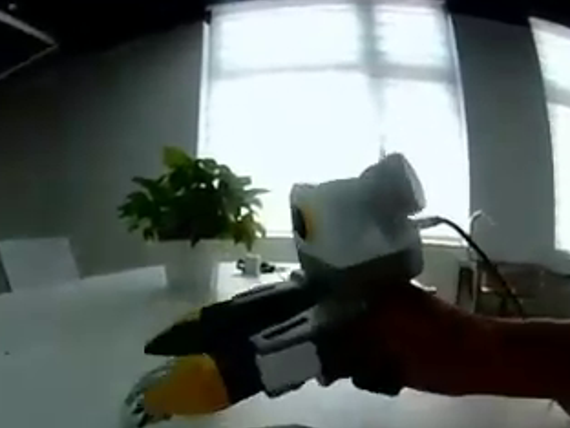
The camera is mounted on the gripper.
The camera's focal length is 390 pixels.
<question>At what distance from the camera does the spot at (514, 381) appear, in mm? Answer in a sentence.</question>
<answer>The spot at (514, 381) sits 198 mm from the camera.</answer>
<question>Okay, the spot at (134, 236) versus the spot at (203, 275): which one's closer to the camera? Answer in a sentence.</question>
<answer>Of the spot at (134, 236) and the spot at (203, 275), nearest the camera position is the spot at (203, 275).</answer>
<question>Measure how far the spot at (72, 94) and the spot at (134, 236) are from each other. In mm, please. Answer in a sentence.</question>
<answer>Measured in 3D, the distance from the spot at (72, 94) to the spot at (134, 236) is 1383 mm.</answer>
